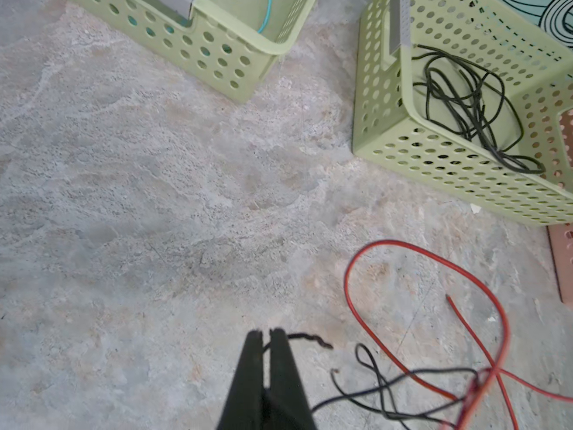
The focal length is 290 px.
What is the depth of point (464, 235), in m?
0.316
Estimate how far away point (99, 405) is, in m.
0.170
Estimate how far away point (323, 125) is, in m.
0.293
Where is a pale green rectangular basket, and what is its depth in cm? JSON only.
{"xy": [430, 7], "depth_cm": 34.8}
